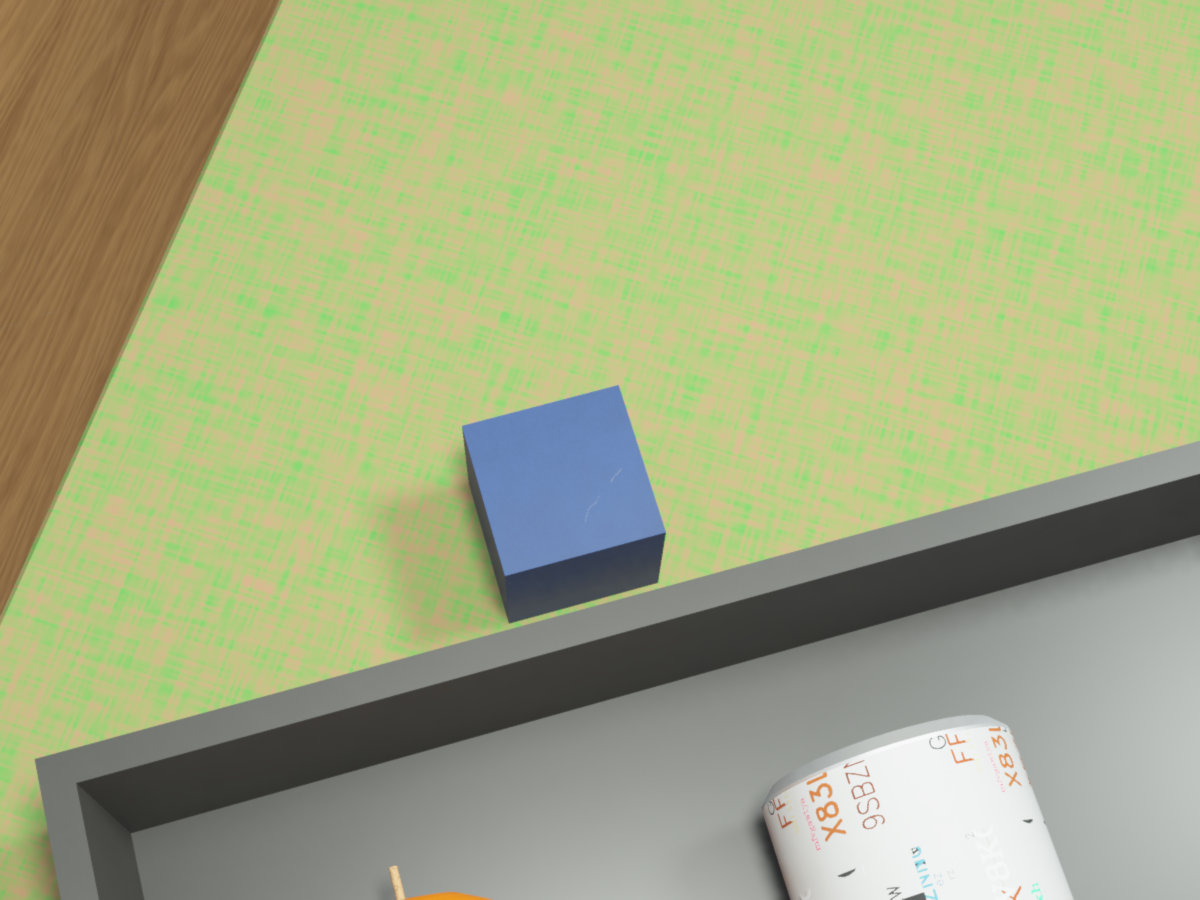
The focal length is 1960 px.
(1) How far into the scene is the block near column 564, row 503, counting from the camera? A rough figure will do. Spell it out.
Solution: fifty-eight centimetres
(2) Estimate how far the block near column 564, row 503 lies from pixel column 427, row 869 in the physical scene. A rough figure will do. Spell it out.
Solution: twelve centimetres
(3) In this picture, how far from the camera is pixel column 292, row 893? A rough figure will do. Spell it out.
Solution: fifty-eight centimetres
